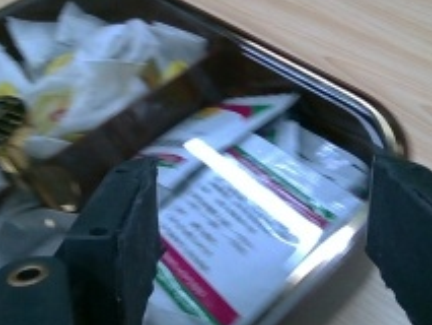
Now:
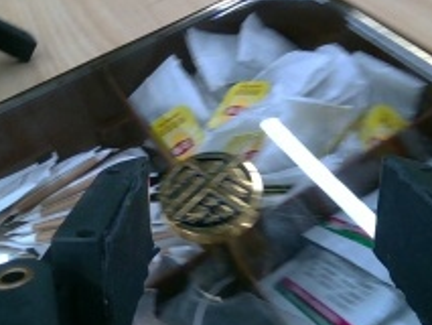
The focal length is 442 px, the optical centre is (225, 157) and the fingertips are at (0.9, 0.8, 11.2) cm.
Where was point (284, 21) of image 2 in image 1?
[101, 7]
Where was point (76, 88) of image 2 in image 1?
out of view
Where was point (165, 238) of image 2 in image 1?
out of view
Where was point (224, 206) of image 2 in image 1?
[2, 133]
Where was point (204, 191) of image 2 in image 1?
out of view
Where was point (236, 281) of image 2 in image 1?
[40, 203]
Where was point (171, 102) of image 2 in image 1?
out of view
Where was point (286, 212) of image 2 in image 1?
[87, 147]
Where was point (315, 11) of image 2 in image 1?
out of view
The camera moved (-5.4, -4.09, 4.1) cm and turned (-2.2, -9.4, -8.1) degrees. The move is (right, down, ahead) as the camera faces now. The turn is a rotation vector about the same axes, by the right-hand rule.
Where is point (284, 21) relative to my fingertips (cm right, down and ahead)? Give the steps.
Match in image 1: (101, 7)
Lens distortion: small
Without the rotation = (101, 7) rotated by (2.2, 9.4, 8.1) degrees = (198, -18)
Disparity in x = 198 - 284 = -86 px
Pixels from centre = 198 - 225 = -27 px
Depth = (focal length * move right - pixels from centre * move ahead) / disparity = (442 * (-5.4) - (-27) * 4.1) / (-86) = (-2386.8 - (-110.7)) / (-86) = -2276.1 / (-86) = 26.5 cm
Right of the camera = (x - centre x) * depth / focal length = (284 - 225) * 26.5 / 442 = 3.5 cm
Down from the camera = (y - centre y) * depth / focal length = (21 - 157) * 26.5 / 442 = -8.2 cm
Offset = (right, down, depth) - fingertips = (3.5, -8.2, 26.5) - (0.9, 0.8, 11.2) = (2.6, -9.0, 15.3) cm
Between the fingers? no
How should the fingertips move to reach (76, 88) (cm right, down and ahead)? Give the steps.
Match in image 1: out of view, so can't triangulate
Depth by eye ≈ 23.2 cm
Right of the camera = (x - centre x) * depth / focal length = (76 - 225) * 23.2 / 442 = -7.8 cm
Down from the camera = (y - centre y) * depth / focal length = (88 - 157) * 23.2 / 442 = -3.6 cm
Offset = (right, down, depth) - fingertips = (-7.8, -3.6, 23.2) - (0.9, 0.8, 11.2) = (-8.7, -4.4, 12.0) cm
Between the fingers? no
